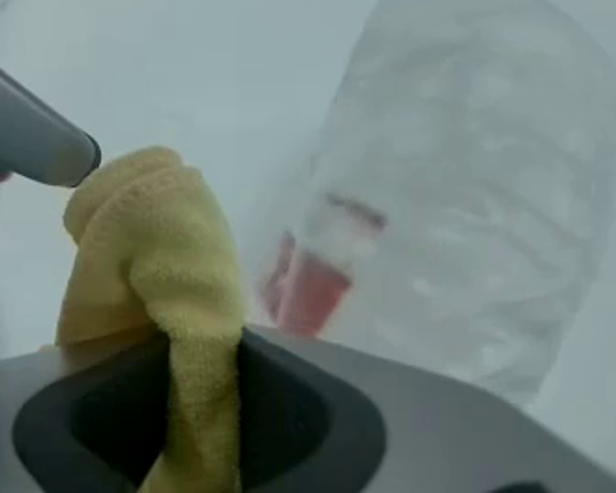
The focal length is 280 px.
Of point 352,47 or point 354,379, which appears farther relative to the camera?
point 352,47

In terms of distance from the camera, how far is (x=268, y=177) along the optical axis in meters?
0.432

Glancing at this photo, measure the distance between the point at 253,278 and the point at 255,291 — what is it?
20mm

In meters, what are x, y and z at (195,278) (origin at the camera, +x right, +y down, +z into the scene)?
(-0.036, 0.012, 0.090)

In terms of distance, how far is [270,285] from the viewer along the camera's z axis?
1.367 ft

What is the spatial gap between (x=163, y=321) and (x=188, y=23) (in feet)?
2.296

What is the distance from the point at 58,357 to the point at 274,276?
1.176 feet

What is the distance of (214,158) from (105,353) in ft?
1.443

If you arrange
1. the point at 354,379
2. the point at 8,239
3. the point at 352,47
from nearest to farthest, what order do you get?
the point at 354,379
the point at 352,47
the point at 8,239

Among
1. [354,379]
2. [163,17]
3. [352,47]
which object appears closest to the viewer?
[354,379]

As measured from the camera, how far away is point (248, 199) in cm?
43.5

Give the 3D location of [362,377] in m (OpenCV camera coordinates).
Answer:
(0.016, 0.035, 0.080)

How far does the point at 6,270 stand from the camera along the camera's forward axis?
616 mm

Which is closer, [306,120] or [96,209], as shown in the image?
[96,209]

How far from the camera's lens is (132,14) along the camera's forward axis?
534mm

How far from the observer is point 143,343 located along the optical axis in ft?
0.266

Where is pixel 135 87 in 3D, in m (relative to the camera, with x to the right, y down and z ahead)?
(-0.387, -0.374, 0.510)

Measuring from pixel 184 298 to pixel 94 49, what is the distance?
97.5 cm

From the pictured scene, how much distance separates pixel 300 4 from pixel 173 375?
1.973 feet

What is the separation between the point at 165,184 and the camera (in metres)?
0.085

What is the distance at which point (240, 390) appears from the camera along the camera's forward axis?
10.4 centimetres

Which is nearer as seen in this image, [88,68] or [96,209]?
[96,209]

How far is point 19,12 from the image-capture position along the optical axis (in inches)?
32.62
